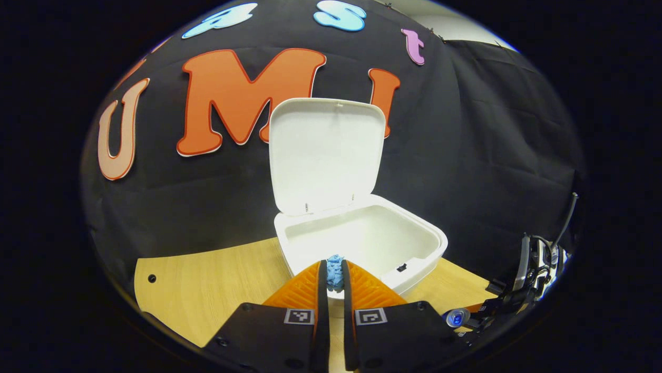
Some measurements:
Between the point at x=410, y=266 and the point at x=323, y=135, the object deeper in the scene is the point at x=323, y=135.
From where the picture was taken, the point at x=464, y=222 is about five hundred thirteen millimetres away.
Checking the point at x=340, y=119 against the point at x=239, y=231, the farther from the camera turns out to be the point at x=239, y=231.
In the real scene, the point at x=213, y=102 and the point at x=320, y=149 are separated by two hundred eighty-nine millimetres, point to point.
